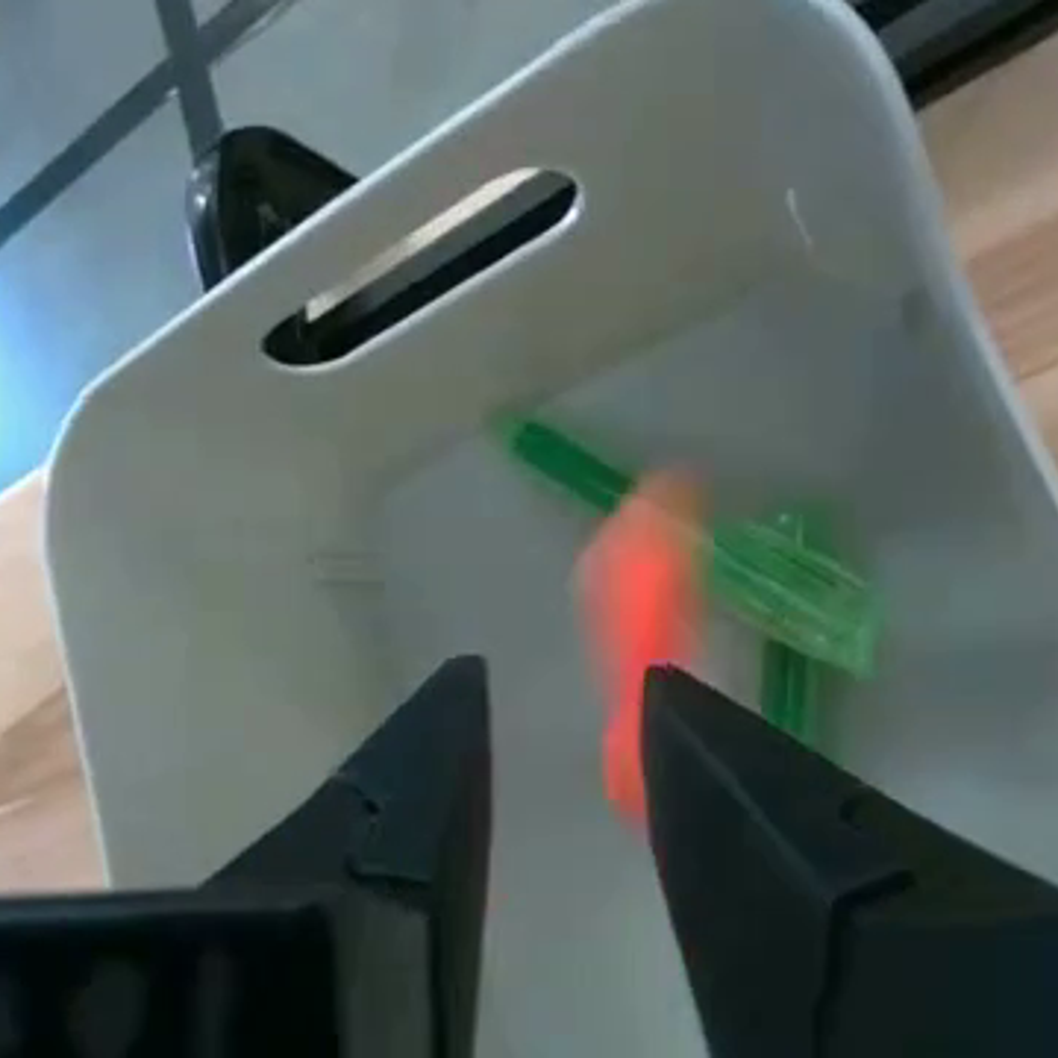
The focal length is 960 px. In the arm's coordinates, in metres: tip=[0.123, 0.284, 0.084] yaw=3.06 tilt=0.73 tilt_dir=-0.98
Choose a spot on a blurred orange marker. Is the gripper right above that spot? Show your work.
Blurred orange marker: at (642, 615)
Where the gripper would land: (738, 712)
Error right in the image ≈ -0.018 m
Error up in the image ≈ 0.019 m
Image right, in the arm's axes = (cos(yaw), sin(yaw)) = (cos(3.06), sin(3.06)) = (-0.997, 0.082)
Image up, in the arm's axes = (-sin(yaw), cos(yaw)) = (-0.082, -0.997)
Move = error right × image right + error up × image up = -0.018 × (-0.997, 0.082) + 0.019 × (-0.082, -0.997) = (0.016, -0.020) m
Goal = tip + move = (0.123, 0.284) + (0.016, -0.020) = (0.139, 0.264) m
Length of the move = √(0.016² + (-0.020)²) = 0.026 m
Lined up (within 0.02 m)? 0.026 ≥ 0.02, so no
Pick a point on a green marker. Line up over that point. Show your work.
Green marker: at (774, 577)
Where the gripper would land: (738, 712)
Error right in the image ≈ 0.008 m
Error up in the image ≈ 0.024 m
Image right, in the arm's axes = (cos(yaw), sin(yaw)) = (cos(3.06), sin(3.06)) = (-0.997, 0.082)
Image up, in the arm's axes = (-sin(yaw), cos(yaw)) = (-0.082, -0.997)
Move = error right × image right + error up × image up = 0.008 × (-0.997, 0.082) + 0.024 × (-0.082, -0.997) = (-0.010, -0.023) m
Goal = tip + move = (0.123, 0.284) + (-0.010, -0.023) = (0.113, 0.261) m
Length of the move = √((-0.010)² + (-0.023)²) = 0.025 m
Lined up before moving (within 0.02 m)? 0.025 ≥ 0.02, so no
